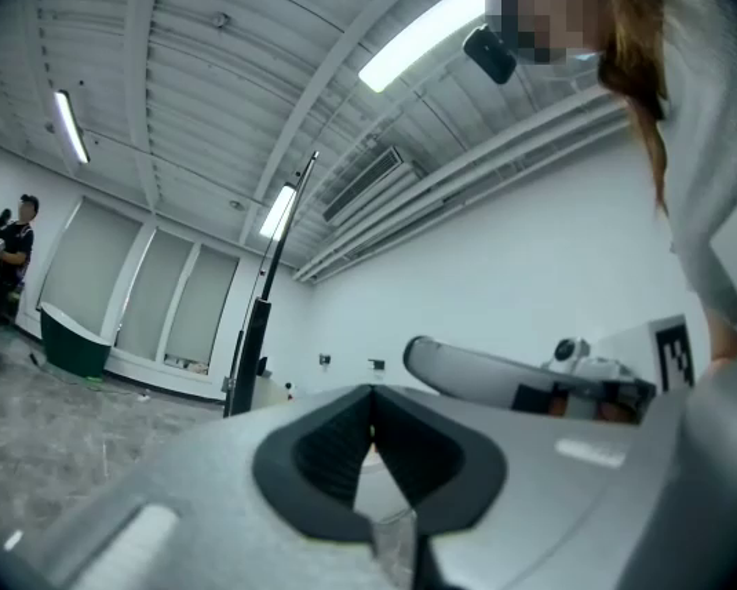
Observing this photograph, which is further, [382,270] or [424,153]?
[382,270]

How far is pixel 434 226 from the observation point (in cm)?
206.3

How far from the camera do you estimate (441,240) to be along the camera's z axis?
1.954 meters

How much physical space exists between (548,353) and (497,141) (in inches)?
58.00

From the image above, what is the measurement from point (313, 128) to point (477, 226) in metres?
1.677

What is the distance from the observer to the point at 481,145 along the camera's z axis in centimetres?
122.8

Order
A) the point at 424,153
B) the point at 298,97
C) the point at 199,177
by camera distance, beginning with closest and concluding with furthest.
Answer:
the point at 298,97 < the point at 424,153 < the point at 199,177

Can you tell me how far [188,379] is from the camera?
2409 mm

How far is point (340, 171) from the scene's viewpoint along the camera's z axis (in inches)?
75.06

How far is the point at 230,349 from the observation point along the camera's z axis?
9.676 ft

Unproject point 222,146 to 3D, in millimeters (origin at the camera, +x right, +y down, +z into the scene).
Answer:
(-1507, -1519, 1578)

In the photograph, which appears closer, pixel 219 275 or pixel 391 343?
pixel 391 343

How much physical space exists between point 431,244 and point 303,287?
2.741m

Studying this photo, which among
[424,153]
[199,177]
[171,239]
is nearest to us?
[424,153]

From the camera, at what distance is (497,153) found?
4.484ft

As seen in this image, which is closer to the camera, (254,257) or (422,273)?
(422,273)

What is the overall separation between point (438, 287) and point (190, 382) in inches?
142.41

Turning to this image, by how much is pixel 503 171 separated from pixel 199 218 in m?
4.180

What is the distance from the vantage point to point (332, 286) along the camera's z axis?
11.084ft

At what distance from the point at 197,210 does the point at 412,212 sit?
3236 millimetres

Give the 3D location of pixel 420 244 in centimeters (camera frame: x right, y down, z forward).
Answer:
(56.1, -53.5, 214.9)

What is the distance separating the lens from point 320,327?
10.758 feet

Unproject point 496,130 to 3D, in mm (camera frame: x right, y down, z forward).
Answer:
(1058, -1331, 1258)
